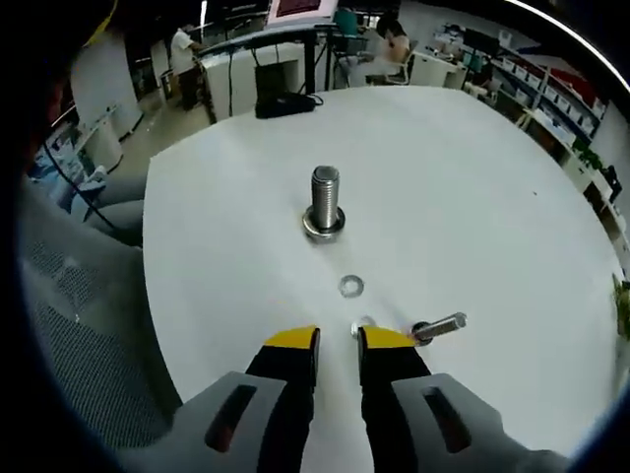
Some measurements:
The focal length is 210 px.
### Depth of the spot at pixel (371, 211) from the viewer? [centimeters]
~20.7 cm

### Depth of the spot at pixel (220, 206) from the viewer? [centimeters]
~20.4 cm

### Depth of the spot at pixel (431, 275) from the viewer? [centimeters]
~17.0 cm

